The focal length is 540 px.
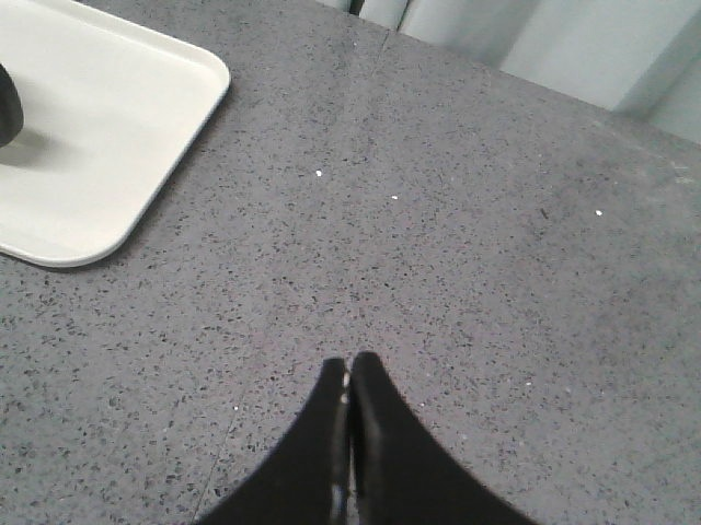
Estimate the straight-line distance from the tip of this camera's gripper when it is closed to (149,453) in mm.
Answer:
174

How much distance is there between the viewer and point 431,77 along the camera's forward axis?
1.668 ft

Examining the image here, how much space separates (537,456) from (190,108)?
0.32m

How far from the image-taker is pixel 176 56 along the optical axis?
42.5 cm

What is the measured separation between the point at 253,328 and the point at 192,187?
11.0 centimetres

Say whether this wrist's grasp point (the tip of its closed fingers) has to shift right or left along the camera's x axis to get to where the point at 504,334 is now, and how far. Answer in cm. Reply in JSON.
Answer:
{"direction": "right", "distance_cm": 9.7}

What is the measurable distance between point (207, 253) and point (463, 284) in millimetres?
167

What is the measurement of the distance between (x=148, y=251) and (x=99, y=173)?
6.6 cm

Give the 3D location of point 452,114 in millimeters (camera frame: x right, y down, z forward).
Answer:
(94, -121, 481)

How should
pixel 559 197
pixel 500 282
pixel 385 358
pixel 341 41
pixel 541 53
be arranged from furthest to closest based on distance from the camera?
pixel 541 53
pixel 341 41
pixel 559 197
pixel 500 282
pixel 385 358

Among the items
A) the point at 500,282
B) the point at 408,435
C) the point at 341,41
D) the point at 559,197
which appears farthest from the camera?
the point at 341,41

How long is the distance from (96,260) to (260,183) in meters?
0.12

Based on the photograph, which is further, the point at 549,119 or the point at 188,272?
the point at 549,119

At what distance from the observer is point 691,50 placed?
0.51m

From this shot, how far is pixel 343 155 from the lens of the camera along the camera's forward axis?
1.345ft

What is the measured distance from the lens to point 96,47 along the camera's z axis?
16.14 inches

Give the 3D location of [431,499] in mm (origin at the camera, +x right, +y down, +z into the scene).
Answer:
(10, 29, 64)

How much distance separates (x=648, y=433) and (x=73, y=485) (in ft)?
1.02

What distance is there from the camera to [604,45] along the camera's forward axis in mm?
524

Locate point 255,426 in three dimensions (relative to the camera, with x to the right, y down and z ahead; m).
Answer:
(-0.045, 0.088, 0.269)

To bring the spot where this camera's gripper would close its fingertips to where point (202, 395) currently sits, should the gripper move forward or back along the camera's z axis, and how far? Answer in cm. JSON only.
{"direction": "forward", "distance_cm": 15.5}

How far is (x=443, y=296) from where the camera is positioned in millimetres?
350

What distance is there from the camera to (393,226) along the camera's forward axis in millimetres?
378

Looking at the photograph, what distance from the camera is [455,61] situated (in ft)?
1.76

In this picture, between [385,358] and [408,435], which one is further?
[385,358]

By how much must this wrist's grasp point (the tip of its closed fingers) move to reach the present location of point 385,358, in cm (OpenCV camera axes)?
(1.9, 3.1, 19.5)

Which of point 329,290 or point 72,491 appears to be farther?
point 329,290
